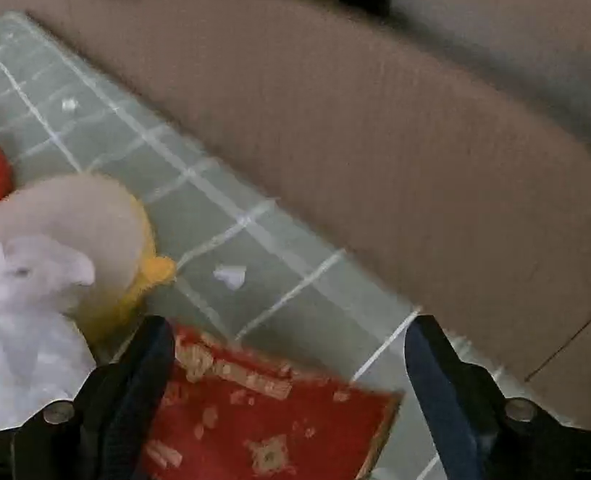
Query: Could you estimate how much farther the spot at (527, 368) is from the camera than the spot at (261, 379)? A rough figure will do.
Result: 50 mm
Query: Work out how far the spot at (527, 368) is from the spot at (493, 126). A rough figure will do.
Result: 110 mm
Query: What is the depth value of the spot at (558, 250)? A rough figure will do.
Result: 137 mm
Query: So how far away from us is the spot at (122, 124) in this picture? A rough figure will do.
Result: 273 mm
